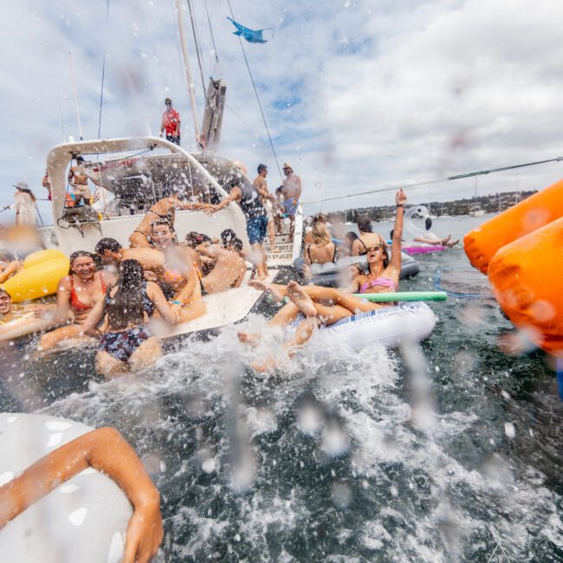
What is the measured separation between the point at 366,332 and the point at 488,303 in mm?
3349

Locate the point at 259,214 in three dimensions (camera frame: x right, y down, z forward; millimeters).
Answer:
(-566, -1721, 7781)

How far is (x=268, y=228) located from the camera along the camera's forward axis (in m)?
9.29

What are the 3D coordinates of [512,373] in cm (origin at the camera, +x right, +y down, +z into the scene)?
(248, 99, 326)

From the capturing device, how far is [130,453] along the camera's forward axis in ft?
4.93

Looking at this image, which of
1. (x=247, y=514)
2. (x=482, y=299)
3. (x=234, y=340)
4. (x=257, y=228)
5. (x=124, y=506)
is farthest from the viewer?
(x=257, y=228)

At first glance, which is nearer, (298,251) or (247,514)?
(247,514)

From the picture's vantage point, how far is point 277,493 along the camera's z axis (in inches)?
78.5

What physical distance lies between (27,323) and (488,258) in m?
6.42

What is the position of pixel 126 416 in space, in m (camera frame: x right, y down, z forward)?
(-1.46, 1.26, 2.84)

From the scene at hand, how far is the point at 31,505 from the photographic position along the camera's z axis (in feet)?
3.85

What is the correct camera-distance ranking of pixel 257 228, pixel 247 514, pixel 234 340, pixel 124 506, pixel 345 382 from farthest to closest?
pixel 257 228, pixel 234 340, pixel 345 382, pixel 247 514, pixel 124 506

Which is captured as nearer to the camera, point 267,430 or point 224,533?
point 224,533

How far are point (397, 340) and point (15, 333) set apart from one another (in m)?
5.68

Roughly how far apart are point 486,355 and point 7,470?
4.42 m

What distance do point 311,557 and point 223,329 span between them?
116 inches

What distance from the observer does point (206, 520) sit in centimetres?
184

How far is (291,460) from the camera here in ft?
7.39

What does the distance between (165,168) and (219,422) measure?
6.57 m

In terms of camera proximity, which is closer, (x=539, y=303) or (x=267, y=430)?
(x=539, y=303)

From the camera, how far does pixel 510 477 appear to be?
2000 millimetres

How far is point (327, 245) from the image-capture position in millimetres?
6969

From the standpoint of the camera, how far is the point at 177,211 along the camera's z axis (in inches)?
280
